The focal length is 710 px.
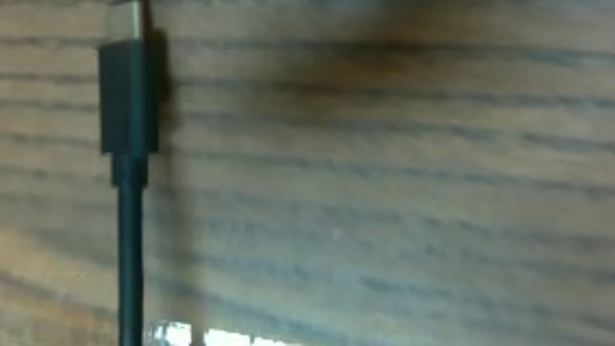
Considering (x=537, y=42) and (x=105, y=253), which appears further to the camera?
(x=105, y=253)

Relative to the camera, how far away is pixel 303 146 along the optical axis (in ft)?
0.425

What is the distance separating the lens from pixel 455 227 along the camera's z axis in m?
0.131

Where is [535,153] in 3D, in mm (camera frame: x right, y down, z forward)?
(37, -3, 124)

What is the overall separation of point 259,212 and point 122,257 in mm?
30

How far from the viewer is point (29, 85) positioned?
5.25 inches

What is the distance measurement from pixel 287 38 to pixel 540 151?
0.046 m

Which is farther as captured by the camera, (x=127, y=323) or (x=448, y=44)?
(x=127, y=323)

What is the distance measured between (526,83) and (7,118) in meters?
0.097

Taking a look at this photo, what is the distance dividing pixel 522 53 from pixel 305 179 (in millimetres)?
42

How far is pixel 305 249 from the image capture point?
13.7 cm

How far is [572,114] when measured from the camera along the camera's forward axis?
0.121 meters

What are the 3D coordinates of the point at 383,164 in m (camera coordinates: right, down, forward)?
(0.013, -0.002, 0.129)

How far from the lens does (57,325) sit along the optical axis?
0.153m

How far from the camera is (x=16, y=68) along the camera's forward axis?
13.2 centimetres

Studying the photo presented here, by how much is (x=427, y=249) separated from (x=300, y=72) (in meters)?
0.039

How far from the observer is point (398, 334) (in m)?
0.140

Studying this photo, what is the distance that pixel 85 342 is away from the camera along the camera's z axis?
153 millimetres

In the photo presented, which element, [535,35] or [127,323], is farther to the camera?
[127,323]

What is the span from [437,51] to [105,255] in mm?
77

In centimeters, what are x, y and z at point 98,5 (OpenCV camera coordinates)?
(-3.8, -3.1, 12.6)
